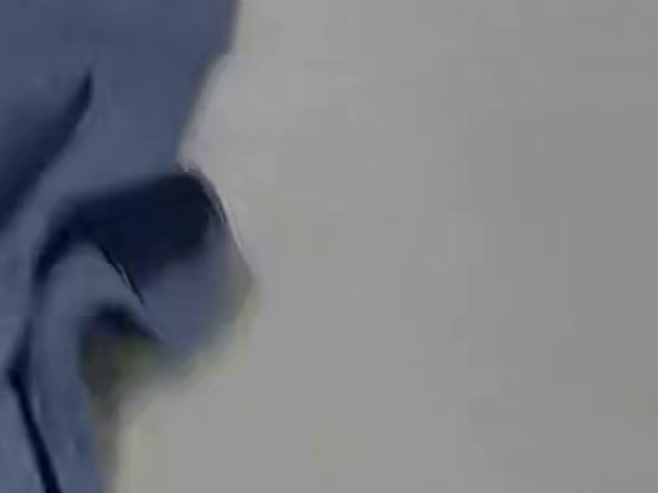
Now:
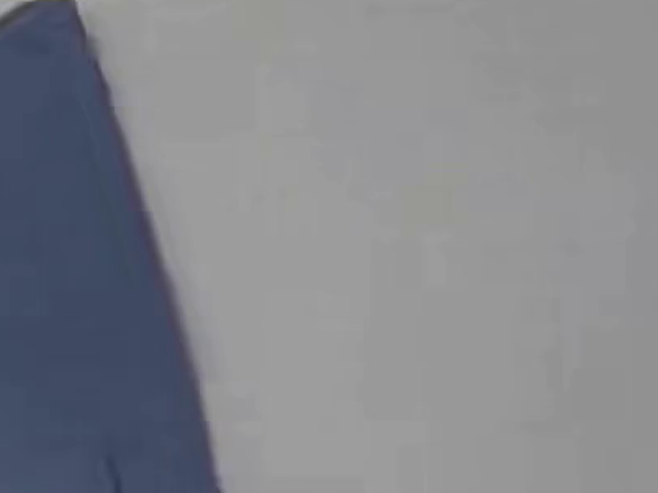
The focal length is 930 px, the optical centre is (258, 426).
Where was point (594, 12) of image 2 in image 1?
out of view
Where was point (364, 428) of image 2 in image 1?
out of view
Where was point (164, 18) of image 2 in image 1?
out of view
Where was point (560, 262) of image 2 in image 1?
out of view
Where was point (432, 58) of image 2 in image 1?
out of view
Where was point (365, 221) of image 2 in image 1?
out of view
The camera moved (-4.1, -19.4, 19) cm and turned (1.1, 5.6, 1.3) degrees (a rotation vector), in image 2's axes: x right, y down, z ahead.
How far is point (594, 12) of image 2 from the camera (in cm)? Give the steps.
Match in image 1: out of view, so can't triangulate
Depth ~ 20.4 cm
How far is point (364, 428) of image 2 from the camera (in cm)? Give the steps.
Match in image 1: out of view, so can't triangulate
Depth ~ 13.6 cm
